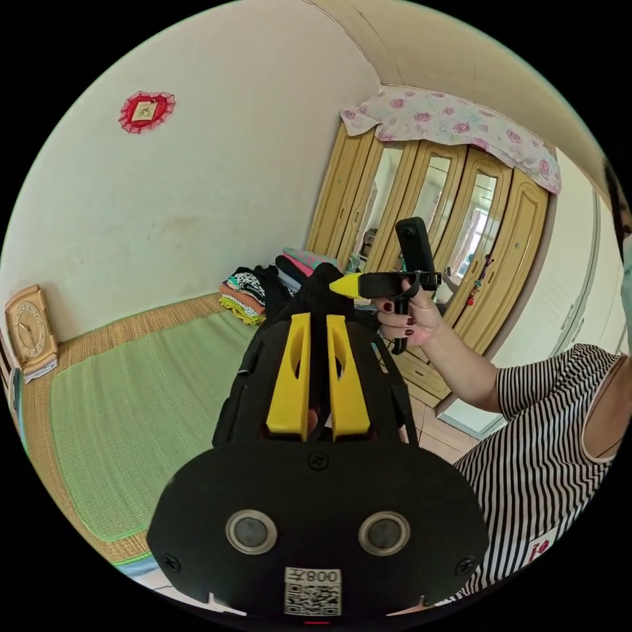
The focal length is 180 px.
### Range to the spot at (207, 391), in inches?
28.1

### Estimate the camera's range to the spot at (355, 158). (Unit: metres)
1.605

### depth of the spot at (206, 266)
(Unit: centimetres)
126.0

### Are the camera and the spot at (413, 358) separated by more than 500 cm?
No

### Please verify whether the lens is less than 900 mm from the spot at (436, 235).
No

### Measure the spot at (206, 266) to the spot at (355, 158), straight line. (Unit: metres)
1.972

